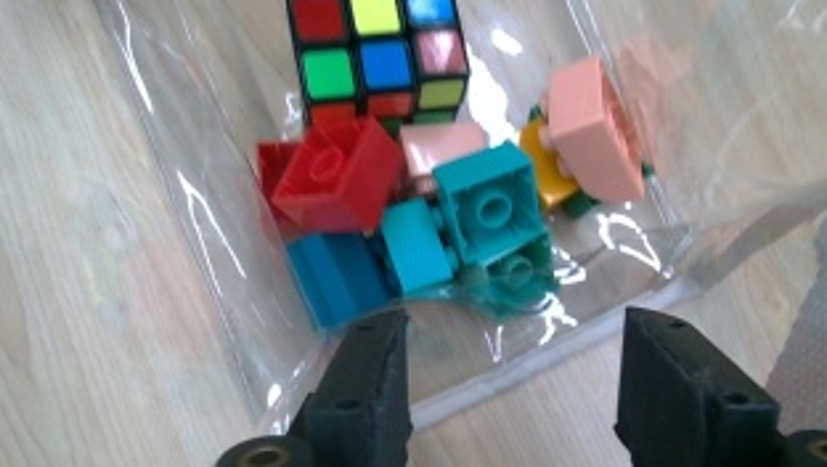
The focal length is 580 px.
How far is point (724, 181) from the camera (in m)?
0.27
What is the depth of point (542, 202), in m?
0.22
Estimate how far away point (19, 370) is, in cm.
20.7
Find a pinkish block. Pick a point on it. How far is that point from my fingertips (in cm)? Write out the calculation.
Where the fingertips would meet: at (514, 346), depth ≈ 11.2 cm
Pinkish block: at (592, 133), depth ≈ 19.1 cm
Ahead = object depth - fingertip depth = 19.1 - 11.2 = 7.9 cm
Right of the fingertips ≈ 3.2 cm
Down from the fingertips ≈ -6.6 cm
Distance = √(ahead² + right² + down²) = √(7.9² + 3.2² + (-6.6)²) = 10.8 cm
